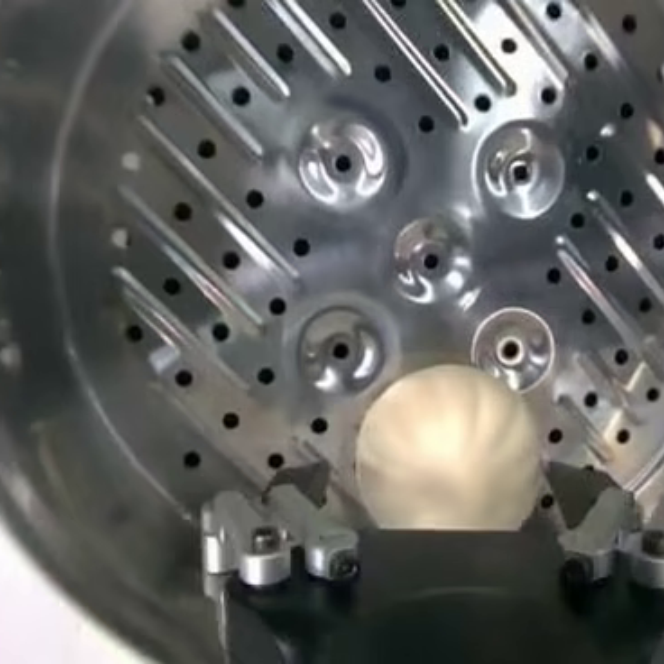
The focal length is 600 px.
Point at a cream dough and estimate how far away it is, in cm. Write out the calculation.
Pixel: (448, 442)
Edges: (358, 448), (536, 448)
Apparent size = 536 − 358 = 178 px
Actual size ≈ 7.4 cm
Distance from the camera = focal length × actual size / apparent size = 600 × 7.4 / 178 = 24.9 cm
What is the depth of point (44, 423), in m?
0.180
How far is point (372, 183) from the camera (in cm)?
23.4
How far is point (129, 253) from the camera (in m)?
0.222
